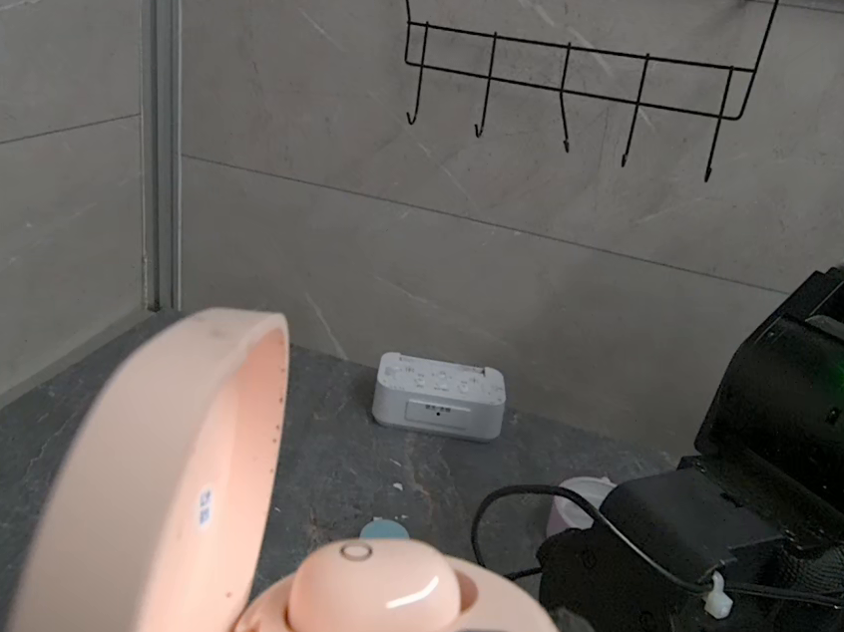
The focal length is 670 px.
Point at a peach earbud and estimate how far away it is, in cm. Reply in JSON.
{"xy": [376, 591], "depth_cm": 8.0}
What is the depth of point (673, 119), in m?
0.690
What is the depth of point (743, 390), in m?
0.249
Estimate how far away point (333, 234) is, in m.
0.847
